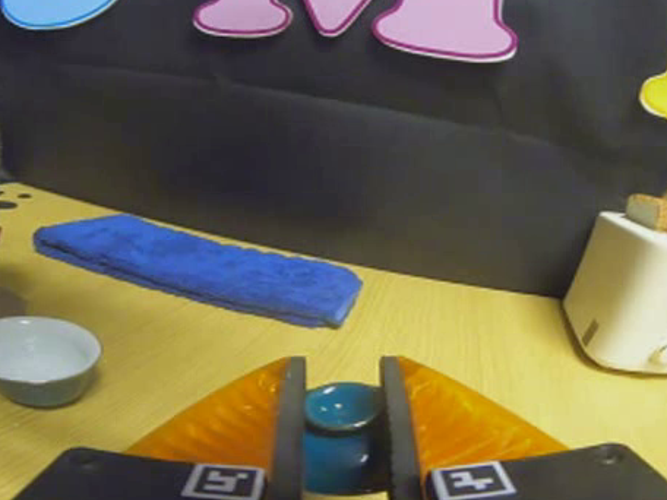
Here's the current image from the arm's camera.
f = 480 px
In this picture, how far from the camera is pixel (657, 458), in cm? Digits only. 22.5
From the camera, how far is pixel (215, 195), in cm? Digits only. 58.2
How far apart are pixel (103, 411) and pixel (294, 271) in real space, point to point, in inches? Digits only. 11.2
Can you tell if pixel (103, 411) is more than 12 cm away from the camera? Yep.
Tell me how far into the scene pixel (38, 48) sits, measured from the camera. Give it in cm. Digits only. 54.7
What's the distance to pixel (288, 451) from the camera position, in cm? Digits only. 9.2
